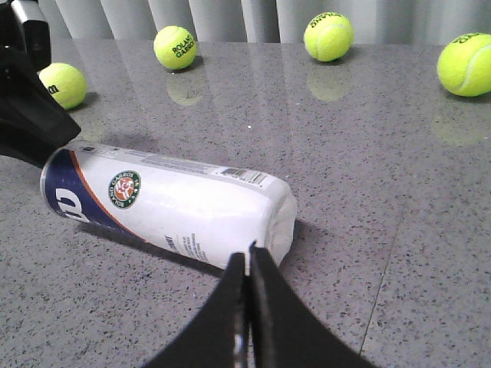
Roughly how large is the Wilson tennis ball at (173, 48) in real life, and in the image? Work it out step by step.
Actual size ≈ 6.5 cm
Edges: (160, 62), (189, 33)
Size in pixels = √((189 − 160)² + (62 − 33)²) = 41 px
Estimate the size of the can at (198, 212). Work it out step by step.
Actual size ≈ 20.7 cm
Edges: (41, 185), (293, 229)
Size in pixels = √((293 − 41)² + (229 − 185)²) = 256 px
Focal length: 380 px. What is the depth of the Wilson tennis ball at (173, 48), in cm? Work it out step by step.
Depth = focal length × actual size ÷ size in pixels = 380 × 6.5 ÷ 41 = 60.2 cm
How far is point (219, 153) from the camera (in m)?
0.416
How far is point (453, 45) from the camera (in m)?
0.408
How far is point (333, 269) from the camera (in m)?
0.277
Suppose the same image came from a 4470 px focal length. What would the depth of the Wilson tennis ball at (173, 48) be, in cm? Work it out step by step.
Depth = focal length × actual size ÷ size in pixels = 4470 × 6.5 ÷ 41 = 708.7 cm
